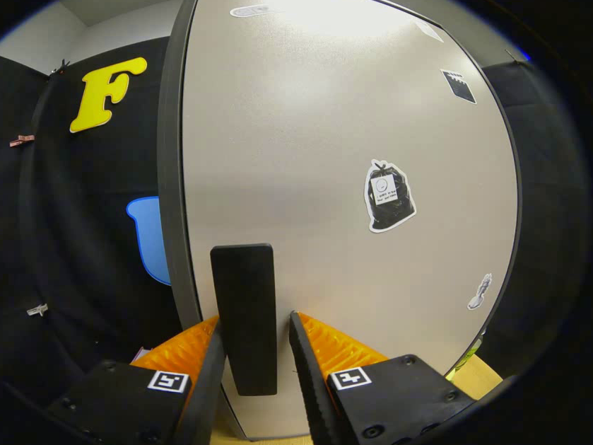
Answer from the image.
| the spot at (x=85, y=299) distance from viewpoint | 453 millimeters |
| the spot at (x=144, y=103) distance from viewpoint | 449 millimeters |
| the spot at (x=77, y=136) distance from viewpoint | 395 millimeters |
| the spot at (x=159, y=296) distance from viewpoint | 531 millimeters |
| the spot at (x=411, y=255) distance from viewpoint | 153 millimeters |
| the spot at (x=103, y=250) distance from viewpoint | 469 millimeters |
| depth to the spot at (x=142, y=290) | 516 millimeters |
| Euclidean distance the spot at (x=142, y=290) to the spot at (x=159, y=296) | 53 millimeters |
